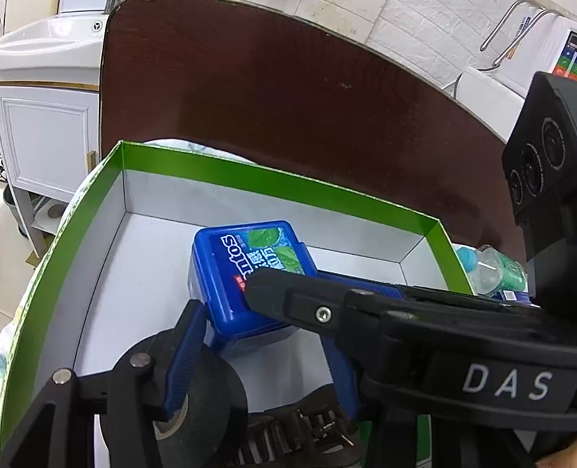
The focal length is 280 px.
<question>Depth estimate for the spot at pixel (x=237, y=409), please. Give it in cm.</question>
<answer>~9.4 centimetres</answer>
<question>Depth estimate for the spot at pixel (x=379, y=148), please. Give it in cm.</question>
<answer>~23.4 centimetres</answer>
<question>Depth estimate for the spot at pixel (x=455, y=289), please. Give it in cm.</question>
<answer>~19.9 centimetres</answer>
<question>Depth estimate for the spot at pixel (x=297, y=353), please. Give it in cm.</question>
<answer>~17.4 centimetres</answer>
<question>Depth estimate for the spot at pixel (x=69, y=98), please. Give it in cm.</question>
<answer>~34.7 centimetres</answer>
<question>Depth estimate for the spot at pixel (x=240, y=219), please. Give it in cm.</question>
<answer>~21.4 centimetres</answer>
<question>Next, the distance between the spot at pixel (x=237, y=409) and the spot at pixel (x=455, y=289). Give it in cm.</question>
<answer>~19.3 centimetres</answer>
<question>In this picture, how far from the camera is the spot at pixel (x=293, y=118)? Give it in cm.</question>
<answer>~21.6 centimetres</answer>
